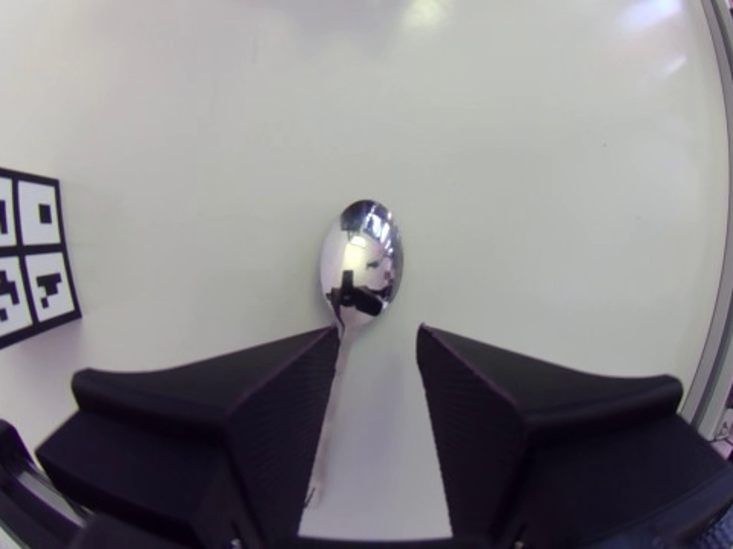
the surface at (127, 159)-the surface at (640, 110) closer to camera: The surface at (127, 159).
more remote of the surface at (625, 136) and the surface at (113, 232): The surface at (625, 136).
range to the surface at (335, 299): 112 millimetres.
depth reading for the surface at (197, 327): 118 millimetres.
